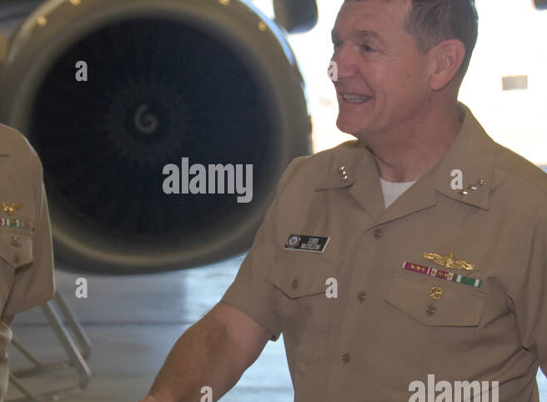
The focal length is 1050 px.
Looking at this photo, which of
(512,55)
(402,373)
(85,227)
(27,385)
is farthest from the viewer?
(512,55)

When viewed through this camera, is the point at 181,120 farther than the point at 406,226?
Yes

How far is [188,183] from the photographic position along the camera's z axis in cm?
354

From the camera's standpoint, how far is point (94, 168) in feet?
11.4

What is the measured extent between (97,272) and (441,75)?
6.33ft

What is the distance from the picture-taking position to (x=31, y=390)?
446cm

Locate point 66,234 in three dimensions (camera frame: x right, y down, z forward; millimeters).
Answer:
(-675, 110, 3381)

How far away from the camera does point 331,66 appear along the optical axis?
1.73 meters

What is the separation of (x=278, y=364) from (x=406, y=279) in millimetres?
3717

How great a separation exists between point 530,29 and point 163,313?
4.57 meters

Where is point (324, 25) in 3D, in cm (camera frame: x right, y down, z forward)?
(43, -150, 902)

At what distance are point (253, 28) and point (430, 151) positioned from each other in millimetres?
1875

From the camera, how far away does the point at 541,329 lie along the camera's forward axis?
149 centimetres

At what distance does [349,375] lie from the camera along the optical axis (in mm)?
1579

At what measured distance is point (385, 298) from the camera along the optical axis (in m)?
1.60

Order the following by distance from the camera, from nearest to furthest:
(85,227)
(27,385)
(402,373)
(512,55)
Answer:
1. (402,373)
2. (85,227)
3. (27,385)
4. (512,55)

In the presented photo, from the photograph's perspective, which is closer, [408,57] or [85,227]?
[408,57]

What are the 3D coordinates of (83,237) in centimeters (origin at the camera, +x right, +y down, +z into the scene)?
(-62, 12, 340)

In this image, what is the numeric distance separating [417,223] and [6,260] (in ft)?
3.05

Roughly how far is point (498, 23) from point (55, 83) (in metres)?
4.19

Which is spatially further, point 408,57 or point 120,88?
point 120,88

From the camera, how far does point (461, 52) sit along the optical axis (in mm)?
1680

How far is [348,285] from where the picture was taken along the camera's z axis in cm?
164
